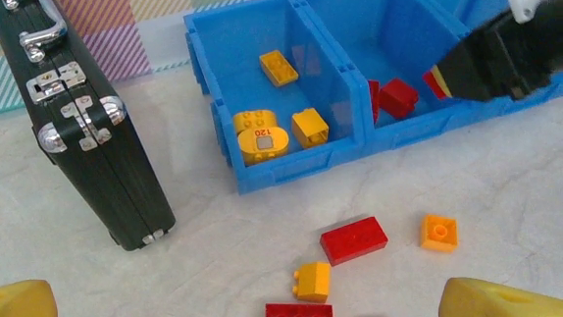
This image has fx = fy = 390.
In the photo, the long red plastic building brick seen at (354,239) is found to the right of the gripper.
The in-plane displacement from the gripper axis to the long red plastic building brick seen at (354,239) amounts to 12 centimeters to the right and 19 centimeters down.
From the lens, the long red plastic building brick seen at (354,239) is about 41 centimeters away.
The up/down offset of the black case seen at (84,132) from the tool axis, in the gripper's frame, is 3 centimeters down.
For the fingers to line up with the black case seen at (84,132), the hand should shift 11 centimeters to the left.
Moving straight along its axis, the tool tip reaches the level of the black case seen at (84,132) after 18 centimeters.
